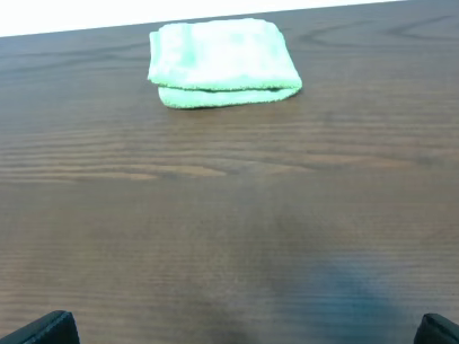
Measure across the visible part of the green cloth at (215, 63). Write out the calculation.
True size ≈ 14.7 cm
Edge pixels: (149, 68), (290, 58)
Size in pixels = √((290 − 149)² + (68 − 58)²) = 141 px
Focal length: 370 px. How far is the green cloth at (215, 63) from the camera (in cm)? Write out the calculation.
Depth = focal length × true size ÷ size in pixels = 370 × 14.7 ÷ 141 = 38.6 cm
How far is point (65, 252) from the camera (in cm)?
27.7
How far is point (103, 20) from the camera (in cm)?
58.8
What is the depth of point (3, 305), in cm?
25.0
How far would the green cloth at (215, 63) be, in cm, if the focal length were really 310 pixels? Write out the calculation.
Depth = focal length × true size ÷ size in pixels = 310 × 14.7 ÷ 141 = 32.3 cm
